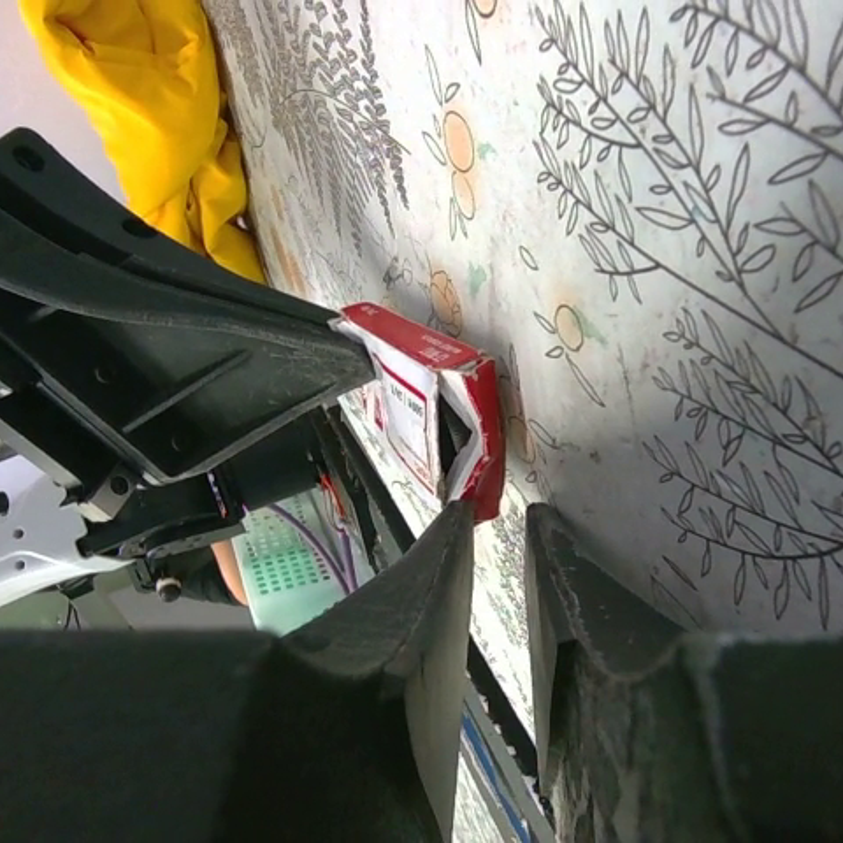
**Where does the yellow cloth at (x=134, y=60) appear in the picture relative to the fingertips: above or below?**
Above.

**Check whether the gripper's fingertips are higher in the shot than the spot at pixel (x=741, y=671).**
Yes.

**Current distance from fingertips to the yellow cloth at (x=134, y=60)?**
31.0 centimetres.

